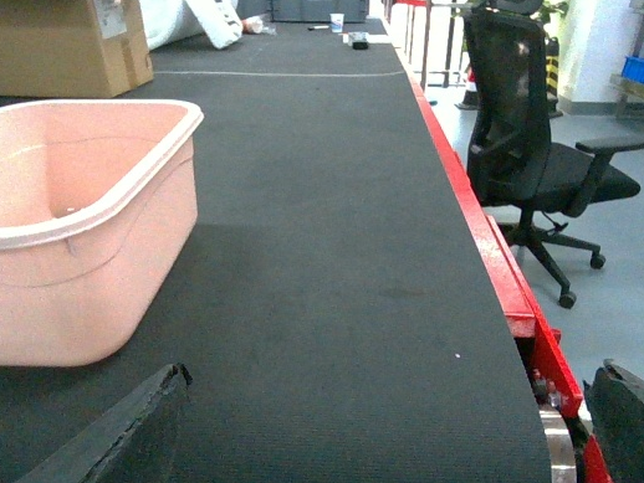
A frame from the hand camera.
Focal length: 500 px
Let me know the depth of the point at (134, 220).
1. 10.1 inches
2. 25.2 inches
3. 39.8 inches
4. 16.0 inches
4
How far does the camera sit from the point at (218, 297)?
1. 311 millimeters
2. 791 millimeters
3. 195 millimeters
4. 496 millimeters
4
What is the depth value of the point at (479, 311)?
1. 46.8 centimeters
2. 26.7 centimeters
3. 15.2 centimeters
1
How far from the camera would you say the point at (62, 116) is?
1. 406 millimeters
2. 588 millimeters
2
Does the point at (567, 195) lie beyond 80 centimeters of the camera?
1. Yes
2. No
1
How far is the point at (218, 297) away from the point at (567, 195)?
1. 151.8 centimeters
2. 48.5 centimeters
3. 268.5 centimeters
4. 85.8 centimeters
1
